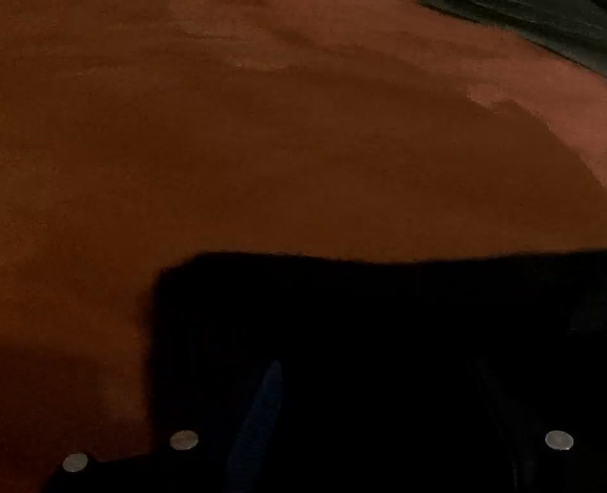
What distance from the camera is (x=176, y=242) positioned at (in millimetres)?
177

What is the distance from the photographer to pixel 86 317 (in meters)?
0.15

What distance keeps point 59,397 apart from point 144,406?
0.133 ft

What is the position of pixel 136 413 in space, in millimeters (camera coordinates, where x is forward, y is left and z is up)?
(137, 68, -64)

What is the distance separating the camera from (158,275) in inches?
6.61

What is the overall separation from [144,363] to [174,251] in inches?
2.06

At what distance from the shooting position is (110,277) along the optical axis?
16.5 cm

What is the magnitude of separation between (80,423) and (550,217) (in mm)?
266

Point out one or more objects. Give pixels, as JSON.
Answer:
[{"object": "black garment", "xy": [407, 325]}, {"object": "orange blanket", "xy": [247, 114]}]

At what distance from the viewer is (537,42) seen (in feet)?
1.11

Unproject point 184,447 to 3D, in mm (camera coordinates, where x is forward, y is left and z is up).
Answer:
(82, 30, -46)

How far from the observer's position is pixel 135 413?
0.449ft

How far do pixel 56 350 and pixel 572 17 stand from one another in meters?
0.57

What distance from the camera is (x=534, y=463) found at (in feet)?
0.22

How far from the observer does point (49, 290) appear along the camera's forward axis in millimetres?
158
